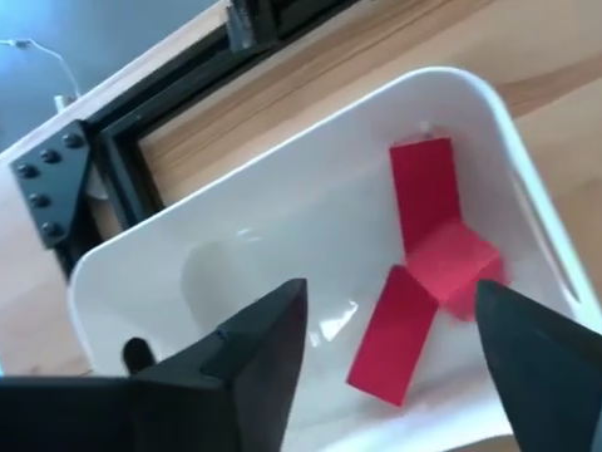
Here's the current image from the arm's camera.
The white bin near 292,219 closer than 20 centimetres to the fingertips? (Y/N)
Y

